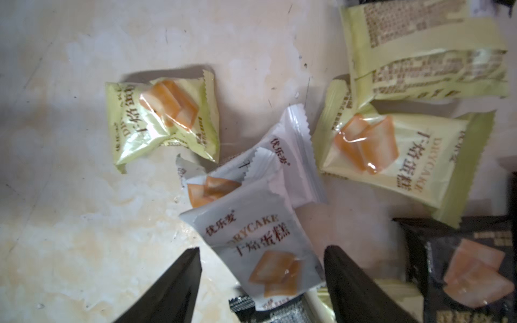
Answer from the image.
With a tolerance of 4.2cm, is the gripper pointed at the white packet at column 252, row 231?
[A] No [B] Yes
B
